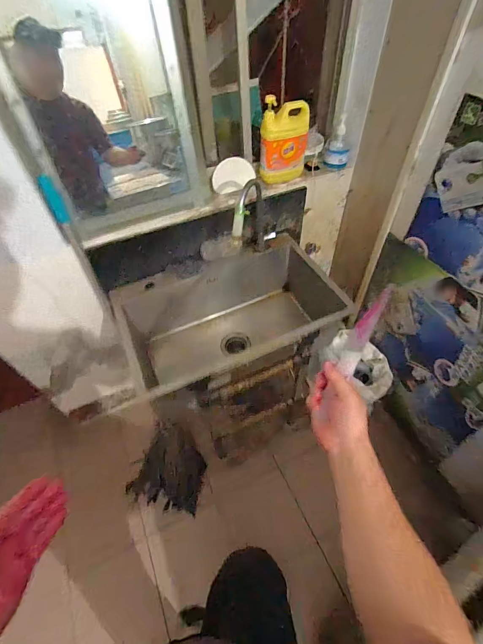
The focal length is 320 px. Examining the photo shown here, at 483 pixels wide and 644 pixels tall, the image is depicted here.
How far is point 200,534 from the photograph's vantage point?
129.4 centimetres

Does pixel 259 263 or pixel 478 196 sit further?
pixel 259 263

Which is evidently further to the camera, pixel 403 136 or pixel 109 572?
pixel 109 572

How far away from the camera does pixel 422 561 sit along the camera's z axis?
34.8 centimetres

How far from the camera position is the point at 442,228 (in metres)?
0.934

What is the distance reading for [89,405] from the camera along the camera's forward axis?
4.681 feet

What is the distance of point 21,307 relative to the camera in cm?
100.3

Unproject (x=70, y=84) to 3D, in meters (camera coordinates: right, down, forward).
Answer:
(-0.397, -0.553, 0.740)

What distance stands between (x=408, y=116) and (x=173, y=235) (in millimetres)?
792

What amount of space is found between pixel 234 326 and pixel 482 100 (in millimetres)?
940

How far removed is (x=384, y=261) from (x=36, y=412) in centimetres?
153.9

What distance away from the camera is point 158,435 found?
4.733ft

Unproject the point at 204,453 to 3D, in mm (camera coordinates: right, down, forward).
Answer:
(-168, 592, 1429)

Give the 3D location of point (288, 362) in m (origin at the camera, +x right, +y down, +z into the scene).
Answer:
(0.148, 0.128, 1.002)

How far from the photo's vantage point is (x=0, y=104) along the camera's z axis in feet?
2.272

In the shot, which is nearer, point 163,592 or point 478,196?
point 478,196

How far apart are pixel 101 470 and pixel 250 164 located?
142.2 cm

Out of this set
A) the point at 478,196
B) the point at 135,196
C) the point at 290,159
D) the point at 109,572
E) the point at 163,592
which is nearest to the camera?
the point at 478,196

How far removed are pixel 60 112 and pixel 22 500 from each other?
2.699 feet

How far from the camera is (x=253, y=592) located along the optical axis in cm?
77.2

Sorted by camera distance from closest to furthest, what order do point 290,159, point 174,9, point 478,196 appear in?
point 174,9 < point 478,196 < point 290,159

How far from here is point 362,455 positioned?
41.4 centimetres

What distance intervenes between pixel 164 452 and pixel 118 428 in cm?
24.7
